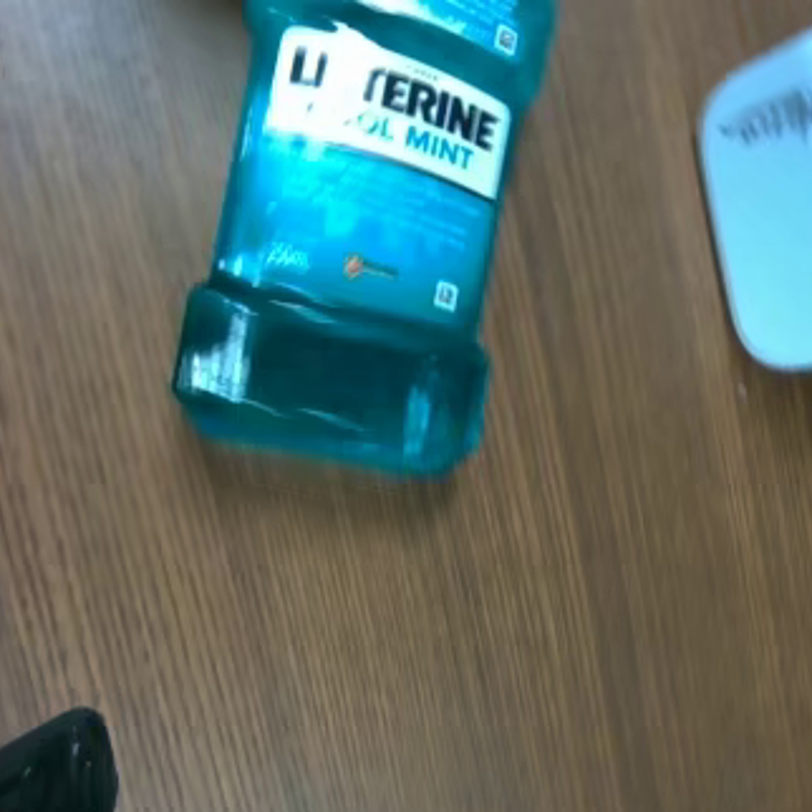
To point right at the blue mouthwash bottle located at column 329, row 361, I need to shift 3.6 centimeters left and 0.9 centimeters up.
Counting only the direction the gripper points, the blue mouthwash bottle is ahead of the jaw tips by 11.6 centimeters.
